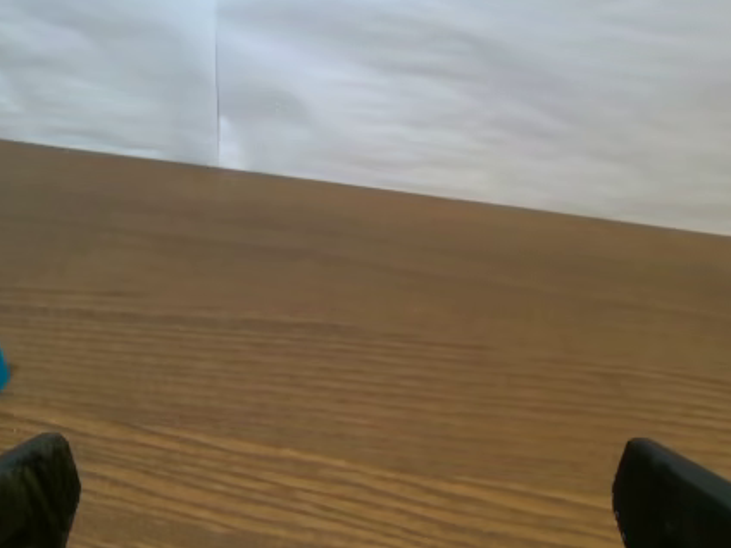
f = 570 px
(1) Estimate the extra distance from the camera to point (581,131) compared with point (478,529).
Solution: 11.9 inches
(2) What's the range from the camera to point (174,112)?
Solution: 24.4 inches
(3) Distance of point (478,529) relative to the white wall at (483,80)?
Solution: 17.0 inches
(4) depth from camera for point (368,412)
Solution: 13.5 inches
